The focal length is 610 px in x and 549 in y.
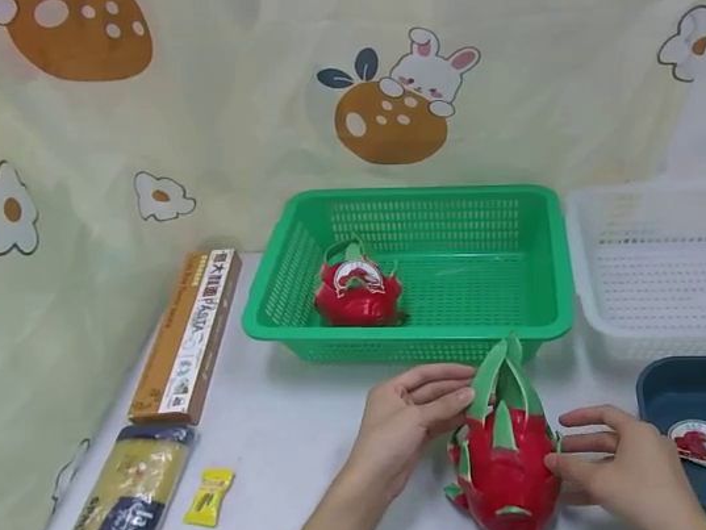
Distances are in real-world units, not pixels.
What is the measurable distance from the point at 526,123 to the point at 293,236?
322 millimetres

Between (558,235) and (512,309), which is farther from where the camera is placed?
(512,309)

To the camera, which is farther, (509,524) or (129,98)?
(129,98)

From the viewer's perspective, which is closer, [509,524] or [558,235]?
[509,524]

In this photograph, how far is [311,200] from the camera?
0.820 meters

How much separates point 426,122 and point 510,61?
0.399 feet

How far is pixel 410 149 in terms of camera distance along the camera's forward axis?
730 millimetres

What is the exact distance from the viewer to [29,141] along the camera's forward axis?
612mm

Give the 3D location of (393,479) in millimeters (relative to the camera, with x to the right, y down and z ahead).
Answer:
(35, 200, 519)

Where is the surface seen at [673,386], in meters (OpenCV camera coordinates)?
(0.333, 0.142, 0.602)

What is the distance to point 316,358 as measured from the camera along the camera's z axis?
71.7 centimetres

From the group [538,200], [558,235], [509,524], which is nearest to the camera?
[509,524]

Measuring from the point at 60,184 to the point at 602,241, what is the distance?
25.03 inches

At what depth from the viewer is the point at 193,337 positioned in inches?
30.10

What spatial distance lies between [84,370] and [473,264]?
1.539 feet

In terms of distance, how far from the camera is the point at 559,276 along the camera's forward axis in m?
0.637

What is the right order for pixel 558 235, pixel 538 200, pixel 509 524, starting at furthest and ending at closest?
pixel 538 200, pixel 558 235, pixel 509 524

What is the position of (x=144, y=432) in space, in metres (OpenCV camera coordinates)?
(-0.211, 0.191, 0.672)

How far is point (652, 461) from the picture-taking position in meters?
0.433

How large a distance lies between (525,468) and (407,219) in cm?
40.5

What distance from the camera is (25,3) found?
604mm

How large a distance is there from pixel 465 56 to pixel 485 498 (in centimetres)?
46.0

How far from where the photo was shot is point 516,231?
795 millimetres
